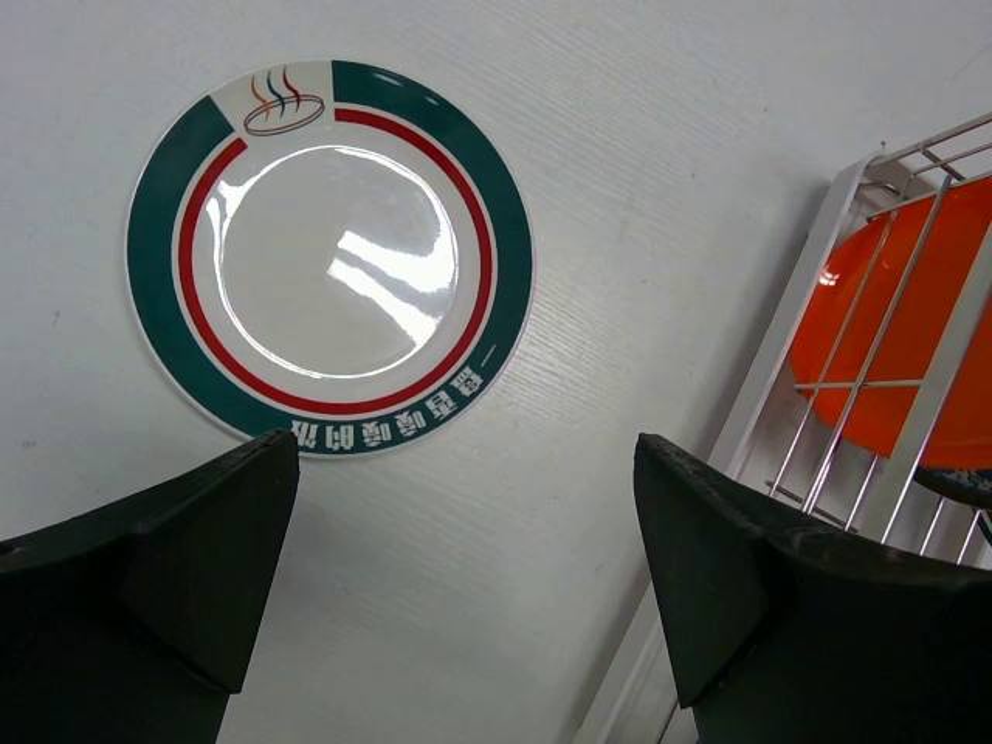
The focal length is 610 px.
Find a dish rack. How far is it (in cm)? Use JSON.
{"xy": [772, 445], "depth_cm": 36.5}
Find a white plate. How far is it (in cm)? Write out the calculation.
Position in the image: (332, 259)
Edges: (240, 79), (418, 435)
Span in pixels = √((418 − 240)² + (435 − 79)²) = 398 px
True span ≈ 19.9 cm
Distance = focal length × true span / span in pixels = 610 × 19.9 / 398 = 30.5 cm
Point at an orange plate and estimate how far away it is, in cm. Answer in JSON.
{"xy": [963, 434], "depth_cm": 26.2}
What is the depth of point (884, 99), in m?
0.395
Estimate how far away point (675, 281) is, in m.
0.362
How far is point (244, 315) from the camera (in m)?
0.306
